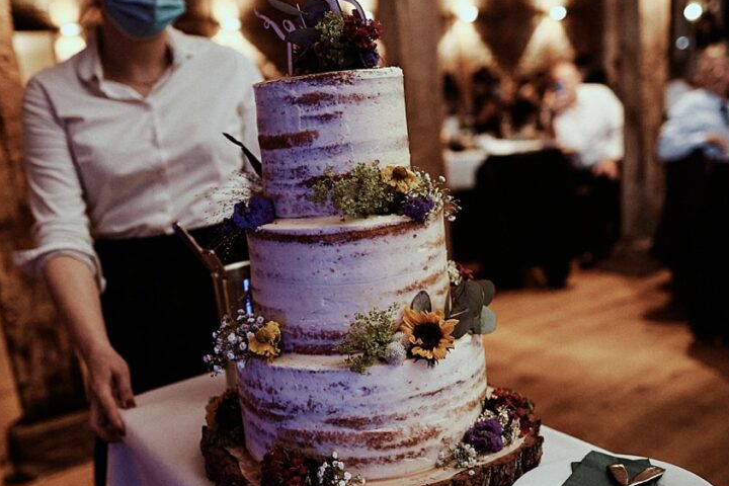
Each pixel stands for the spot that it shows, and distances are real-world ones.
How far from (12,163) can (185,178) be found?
1644 millimetres

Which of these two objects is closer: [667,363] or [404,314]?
[404,314]

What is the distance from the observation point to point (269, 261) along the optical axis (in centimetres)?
127

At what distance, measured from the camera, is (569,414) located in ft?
10.8

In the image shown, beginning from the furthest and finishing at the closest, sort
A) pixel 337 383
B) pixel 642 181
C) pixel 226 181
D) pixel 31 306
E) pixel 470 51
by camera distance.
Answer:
1. pixel 470 51
2. pixel 642 181
3. pixel 31 306
4. pixel 226 181
5. pixel 337 383

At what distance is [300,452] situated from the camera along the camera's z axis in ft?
4.00

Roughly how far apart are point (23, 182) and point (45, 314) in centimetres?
61

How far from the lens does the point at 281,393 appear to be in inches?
48.2

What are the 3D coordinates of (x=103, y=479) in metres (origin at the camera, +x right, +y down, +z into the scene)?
(-0.76, 0.69, 2.08)

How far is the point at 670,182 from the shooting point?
14.2 ft

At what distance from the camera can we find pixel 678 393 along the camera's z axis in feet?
11.2

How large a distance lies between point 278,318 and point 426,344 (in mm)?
285

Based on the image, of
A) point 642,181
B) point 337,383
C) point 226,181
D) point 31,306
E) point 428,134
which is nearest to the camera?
point 337,383

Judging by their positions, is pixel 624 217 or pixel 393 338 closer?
pixel 393 338

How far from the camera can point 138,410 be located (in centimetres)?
175

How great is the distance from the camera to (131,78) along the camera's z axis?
1979mm

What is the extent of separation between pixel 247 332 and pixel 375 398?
27 cm

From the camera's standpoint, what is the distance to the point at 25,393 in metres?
3.40

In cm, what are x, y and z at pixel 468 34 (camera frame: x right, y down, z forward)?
(162, -322, 1089)

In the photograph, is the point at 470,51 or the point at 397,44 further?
the point at 470,51

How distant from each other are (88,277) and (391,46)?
2566mm

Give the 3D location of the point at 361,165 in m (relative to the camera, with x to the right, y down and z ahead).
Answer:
(0.00, -0.13, 1.22)

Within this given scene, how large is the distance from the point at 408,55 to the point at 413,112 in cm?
31
